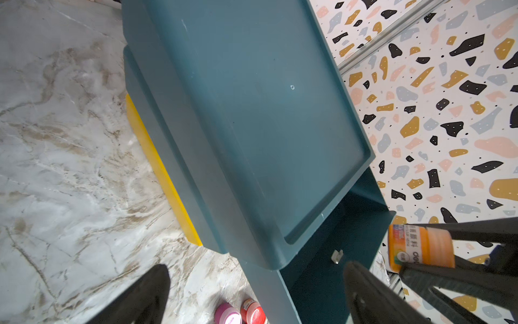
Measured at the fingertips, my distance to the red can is 26.1 cm.
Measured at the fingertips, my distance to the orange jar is 11.4 cm.
